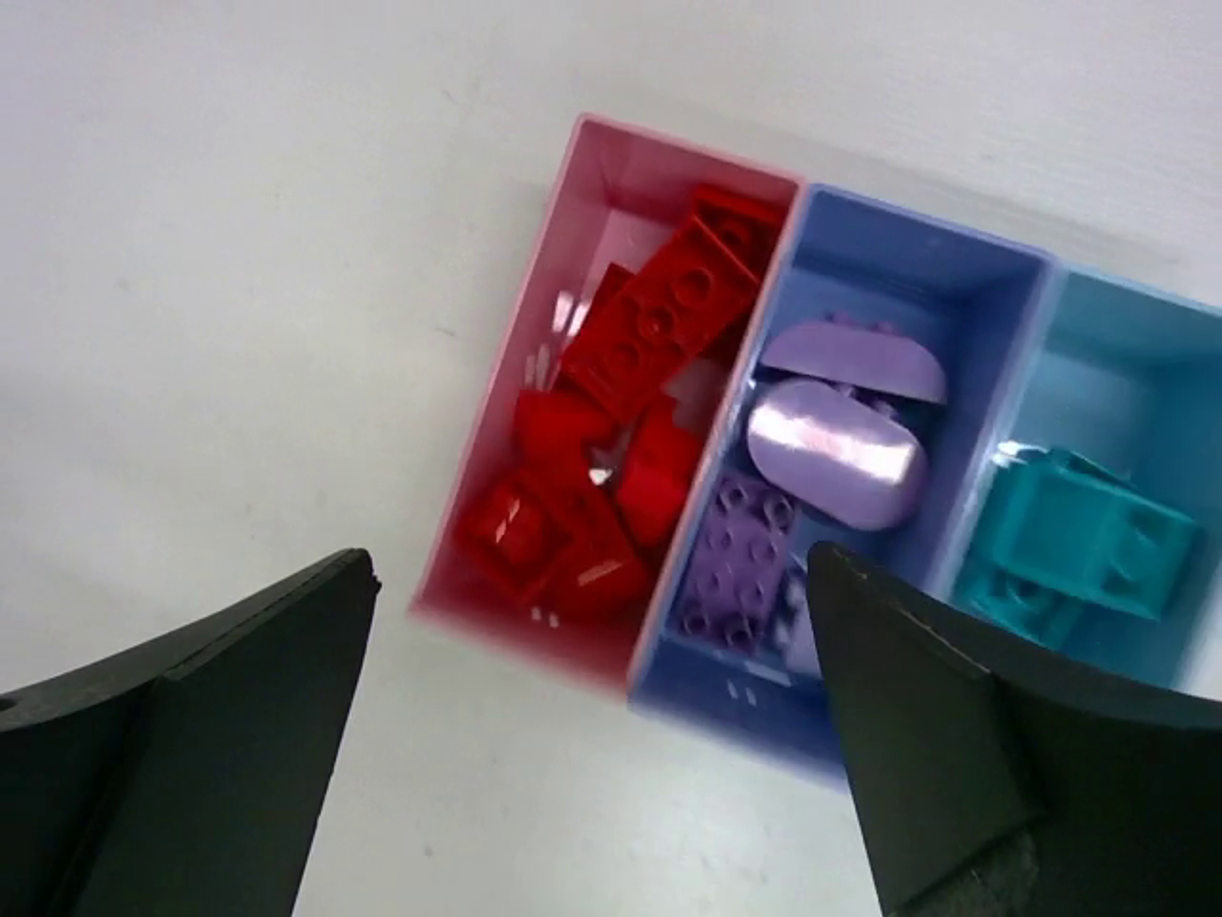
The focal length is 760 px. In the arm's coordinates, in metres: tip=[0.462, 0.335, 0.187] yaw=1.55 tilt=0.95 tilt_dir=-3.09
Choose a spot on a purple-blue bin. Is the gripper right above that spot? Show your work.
Purple-blue bin: pixel (969, 295)
Where the gripper would land: (636, 542)
Offset right in the image ≈ 0.118 m
Offset up in the image ≈ 0.085 m
Image right, in the arm's axes = (cos(yaw), sin(yaw)) = (cos(1.55), sin(1.55)) = (0.021, 1.000)
Image up, in the arm's axes = (-sin(yaw), cos(yaw)) = (-1.000, 0.021)
Move = offset right × image right + offset up × image up = 0.118 × (0.021, 1.000) + 0.085 × (-1.000, 0.021) = (-0.083, 0.120) m
New position = tip + move = (0.462, 0.335) + (-0.083, 0.120) = (0.379, 0.455) m
Distance to move = √((-0.083)² + 0.120²) = 0.146 m
Lined up (within 0.02 m)? 0.146 ≥ 0.02, so no
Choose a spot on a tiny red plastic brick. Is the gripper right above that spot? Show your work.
Tiny red plastic brick: pixel (694, 287)
Where the gripper would land: (636, 542)
Offset right in the image ≈ 0.022 m
Offset up in the image ≈ 0.082 m
Image right, in the arm's axes = (cos(yaw), sin(yaw)) = (cos(1.55), sin(1.55)) = (0.021, 1.000)
Image up, in the arm's axes = (-sin(yaw), cos(yaw)) = (-1.000, 0.021)
Move = offset right × image right + offset up × image up = 0.022 × (0.021, 1.000) + 0.082 × (-1.000, 0.021) = (-0.082, 0.024) m
New position = tip + move = (0.462, 0.335) + (-0.082, 0.024) = (0.380, 0.359) m
Distance to move = √((-0.082)² + 0.024²) = 0.085 m
Lined up (within 0.02 m)? 0.085 ≥ 0.02, so no
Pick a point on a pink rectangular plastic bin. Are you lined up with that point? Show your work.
Pink rectangular plastic bin: pixel (621, 195)
Where the gripper would land: (636, 542)
Offset right in the image ≈ -0.005 m
Offset up in the image ≈ 0.130 m
Image right, in the arm's axes = (cos(yaw), sin(yaw)) = (cos(1.55), sin(1.55)) = (0.021, 1.000)
Image up, in the arm's axes = (-sin(yaw), cos(yaw)) = (-1.000, 0.021)
Move = offset right × image right + offset up × image up = -0.005 × (0.021, 1.000) + 0.130 × (-1.000, 0.021) = (-0.130, -0.002) m
New position = tip + move = (0.462, 0.335) + (-0.130, -0.002) = (0.332, 0.333) m
Distance to move = √((-0.130)² + (-0.002)²) = 0.130 m
Lined up (within 0.02 m)? 0.130 ≥ 0.02, so no
